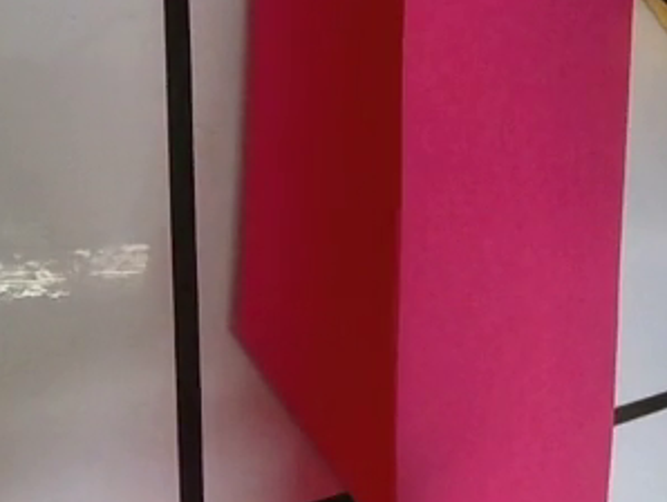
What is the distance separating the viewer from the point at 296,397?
5.04 inches

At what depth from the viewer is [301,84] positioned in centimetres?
12.2

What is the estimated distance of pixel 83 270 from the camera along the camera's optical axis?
10.7cm

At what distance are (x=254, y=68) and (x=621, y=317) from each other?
0.105m

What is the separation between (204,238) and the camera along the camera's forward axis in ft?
0.390

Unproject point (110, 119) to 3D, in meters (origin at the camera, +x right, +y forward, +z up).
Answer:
(-0.028, 0.109, 0.016)

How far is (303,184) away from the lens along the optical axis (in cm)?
12.3

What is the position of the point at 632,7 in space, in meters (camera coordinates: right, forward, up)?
(0.059, 0.182, 0.048)

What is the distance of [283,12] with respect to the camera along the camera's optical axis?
122mm

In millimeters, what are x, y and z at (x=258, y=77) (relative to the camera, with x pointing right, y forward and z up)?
(-11, 123, 24)

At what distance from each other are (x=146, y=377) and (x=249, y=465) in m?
0.022

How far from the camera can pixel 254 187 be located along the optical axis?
4.87 inches

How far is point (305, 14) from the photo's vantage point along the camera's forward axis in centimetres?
12.1

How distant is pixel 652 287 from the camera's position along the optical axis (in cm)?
19.7
